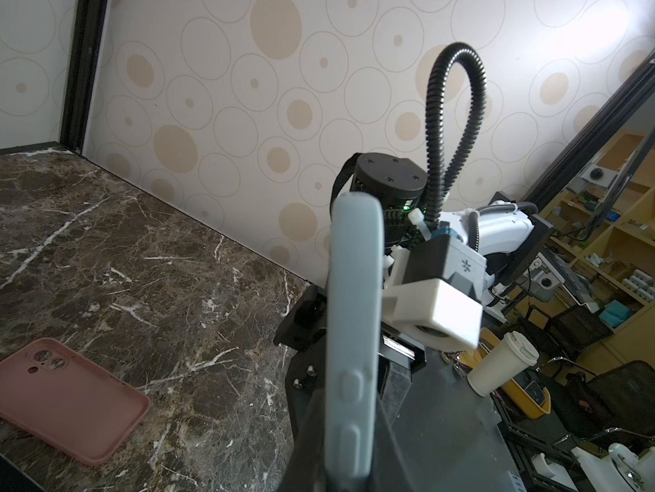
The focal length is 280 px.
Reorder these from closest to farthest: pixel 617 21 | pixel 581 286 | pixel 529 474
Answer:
1. pixel 617 21
2. pixel 529 474
3. pixel 581 286

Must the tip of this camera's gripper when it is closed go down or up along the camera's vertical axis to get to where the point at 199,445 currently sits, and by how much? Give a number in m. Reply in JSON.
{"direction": "down", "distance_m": 0.182}

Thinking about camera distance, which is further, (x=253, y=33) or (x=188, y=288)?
(x=253, y=33)

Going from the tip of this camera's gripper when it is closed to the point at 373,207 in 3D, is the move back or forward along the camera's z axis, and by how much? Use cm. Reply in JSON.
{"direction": "back", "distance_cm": 4.0}

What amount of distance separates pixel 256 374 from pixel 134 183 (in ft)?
1.910

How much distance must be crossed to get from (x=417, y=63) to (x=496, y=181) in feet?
1.067

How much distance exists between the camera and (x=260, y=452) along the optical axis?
380mm

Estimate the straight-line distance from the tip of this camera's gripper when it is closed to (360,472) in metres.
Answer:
0.035

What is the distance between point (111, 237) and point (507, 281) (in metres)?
0.694

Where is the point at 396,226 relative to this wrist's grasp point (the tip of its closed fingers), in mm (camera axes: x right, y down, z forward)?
(50, -65, 118)

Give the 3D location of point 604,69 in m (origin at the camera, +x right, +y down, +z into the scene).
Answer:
(0.588, -0.349, 0.549)

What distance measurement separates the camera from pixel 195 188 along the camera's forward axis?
732 mm

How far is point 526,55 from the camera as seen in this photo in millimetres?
550

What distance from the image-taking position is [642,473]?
639 millimetres

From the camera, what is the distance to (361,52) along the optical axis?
1.885ft

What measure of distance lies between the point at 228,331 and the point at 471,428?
0.602 metres

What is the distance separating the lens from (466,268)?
0.126 meters

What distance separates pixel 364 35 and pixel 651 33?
0.578 meters

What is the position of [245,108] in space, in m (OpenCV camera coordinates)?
(-0.186, -0.294, 0.641)

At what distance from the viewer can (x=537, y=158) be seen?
63.2 cm

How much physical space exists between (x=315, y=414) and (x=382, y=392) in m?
0.106

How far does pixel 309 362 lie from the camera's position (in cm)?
18.4

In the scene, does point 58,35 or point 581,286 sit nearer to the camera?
point 58,35

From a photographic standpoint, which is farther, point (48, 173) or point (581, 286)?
point (581, 286)

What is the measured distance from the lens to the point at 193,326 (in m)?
0.468

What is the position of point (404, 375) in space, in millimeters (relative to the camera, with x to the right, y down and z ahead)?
(51, 79, 178)

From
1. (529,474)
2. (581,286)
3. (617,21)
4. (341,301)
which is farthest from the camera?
(581,286)
